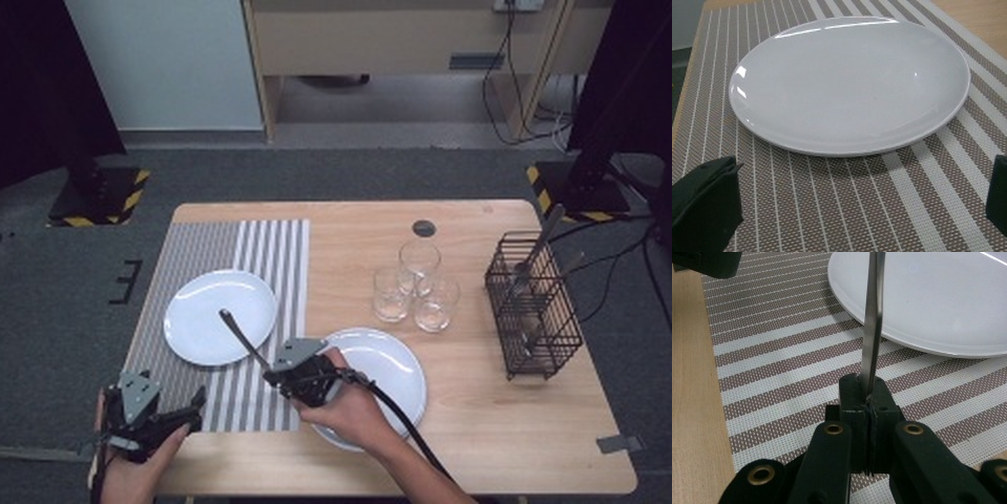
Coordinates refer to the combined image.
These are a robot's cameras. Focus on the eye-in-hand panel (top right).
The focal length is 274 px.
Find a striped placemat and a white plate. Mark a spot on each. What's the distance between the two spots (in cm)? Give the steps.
Striped placemat: at (849, 240), depth ≈ 15.3 cm
White plate: at (849, 81), depth ≈ 24.4 cm
Offset across the image ≈ 11.2 cm
Depth offset = 24.4 - 15.3 = 9.1 cm
Straight-line distance = √(offset across the image² + depth offset²) = √(11.2² + 9.1²) = 14.4 cm
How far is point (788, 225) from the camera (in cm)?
16.2
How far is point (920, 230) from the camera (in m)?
0.153
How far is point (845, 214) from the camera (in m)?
0.163
